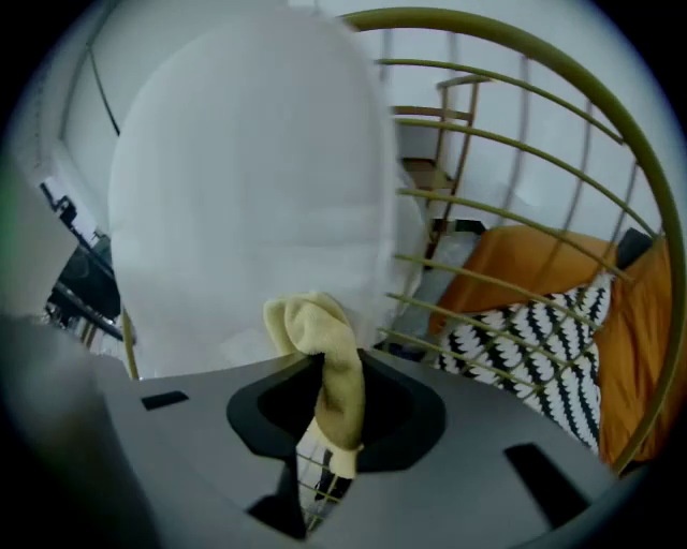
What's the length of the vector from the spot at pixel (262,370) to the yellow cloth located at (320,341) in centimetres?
3.6
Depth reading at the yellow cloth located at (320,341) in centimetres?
9.2
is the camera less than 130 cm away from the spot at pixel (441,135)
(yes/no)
yes
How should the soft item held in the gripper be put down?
Lower it gently, then open the gripper.
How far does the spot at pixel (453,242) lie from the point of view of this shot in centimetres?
89.6
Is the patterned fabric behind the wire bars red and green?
No, it's black and white.
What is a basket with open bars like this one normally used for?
Holding laundry or other household items.
